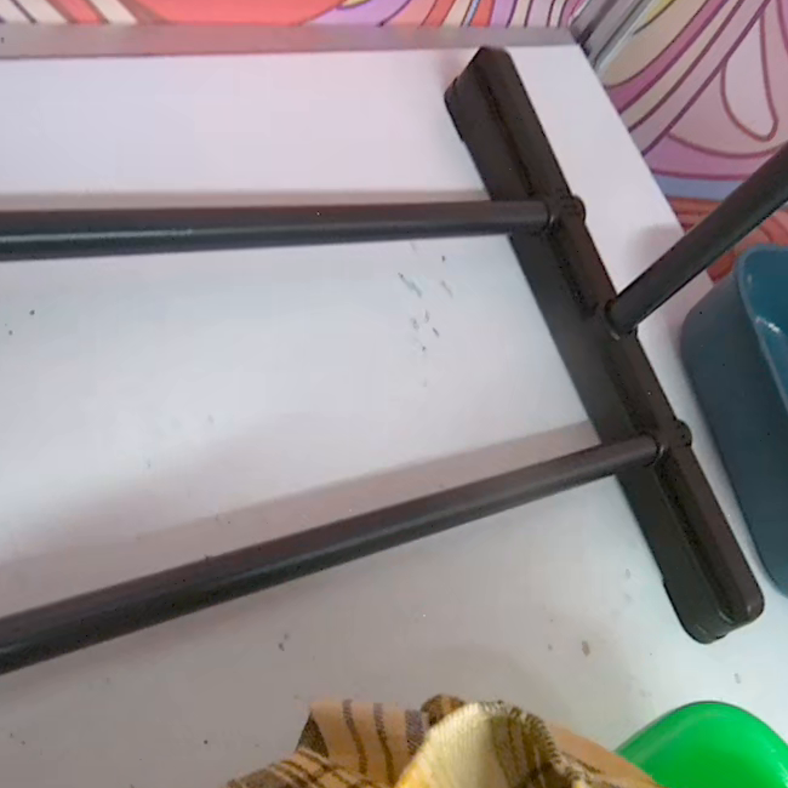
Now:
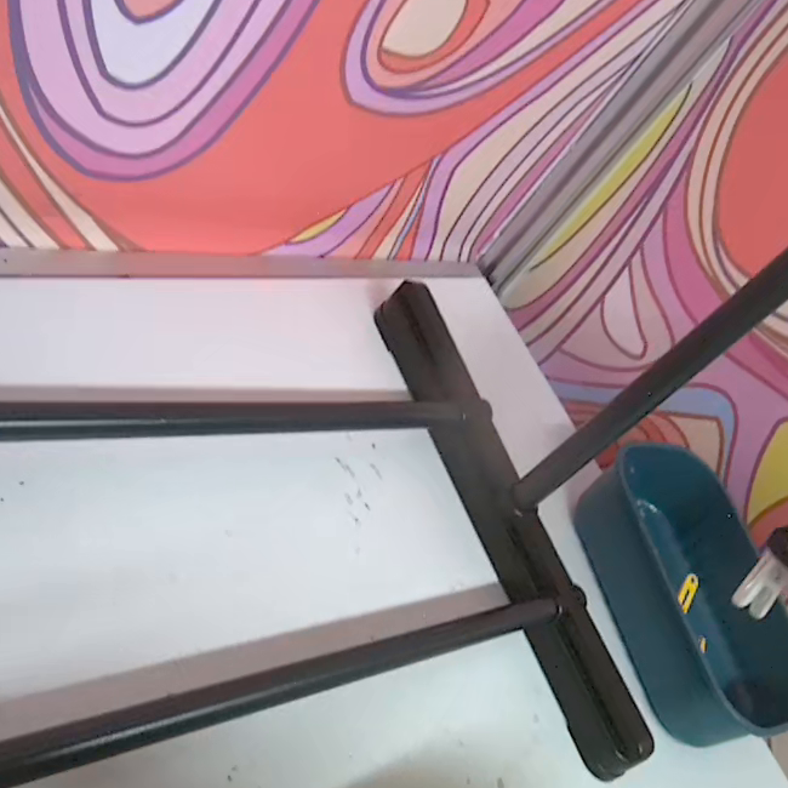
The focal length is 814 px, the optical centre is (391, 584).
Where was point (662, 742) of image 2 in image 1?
[773, 600]
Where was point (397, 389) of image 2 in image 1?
[471, 187]
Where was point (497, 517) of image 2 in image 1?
[589, 340]
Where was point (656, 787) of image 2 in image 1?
[763, 649]
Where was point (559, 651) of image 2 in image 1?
[657, 497]
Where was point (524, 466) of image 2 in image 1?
[622, 278]
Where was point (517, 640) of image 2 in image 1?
[608, 486]
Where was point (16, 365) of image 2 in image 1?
[20, 168]
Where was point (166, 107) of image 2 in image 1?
out of view
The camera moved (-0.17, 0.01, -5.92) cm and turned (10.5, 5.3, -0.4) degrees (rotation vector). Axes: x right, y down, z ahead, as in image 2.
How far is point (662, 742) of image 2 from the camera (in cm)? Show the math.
In image 1: (773, 600)
Lens distortion: small, but non-square pixels can throw off triangulation
Estimated depth ≈ 63.3 cm
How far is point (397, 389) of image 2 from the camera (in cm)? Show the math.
In image 1: (471, 187)
Lens distortion: small, but non-square pixels can throw off triangulation
Estimated depth ≈ 64.0 cm
